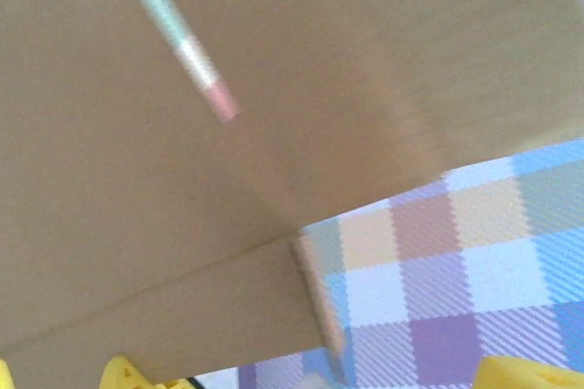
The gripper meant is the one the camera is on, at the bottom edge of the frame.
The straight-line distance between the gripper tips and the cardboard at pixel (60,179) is 15.1 cm.
